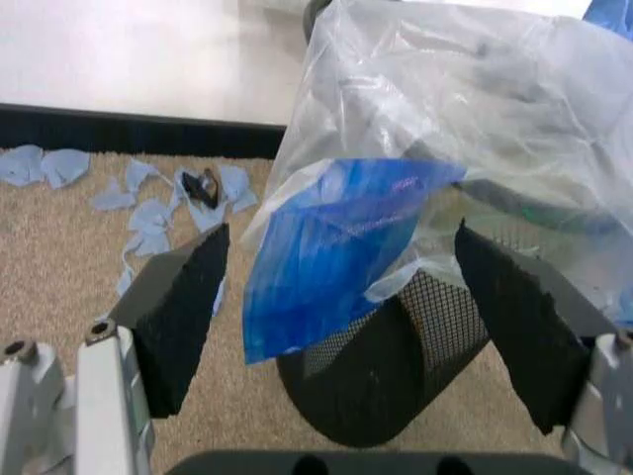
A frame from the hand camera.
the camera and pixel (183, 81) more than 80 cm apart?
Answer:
no
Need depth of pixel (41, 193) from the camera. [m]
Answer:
0.412 m
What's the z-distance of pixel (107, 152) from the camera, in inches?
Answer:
18.8 in
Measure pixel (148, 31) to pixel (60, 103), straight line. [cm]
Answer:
14.9 cm
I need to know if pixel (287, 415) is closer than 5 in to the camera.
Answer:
no
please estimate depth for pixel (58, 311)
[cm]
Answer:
34.1 cm
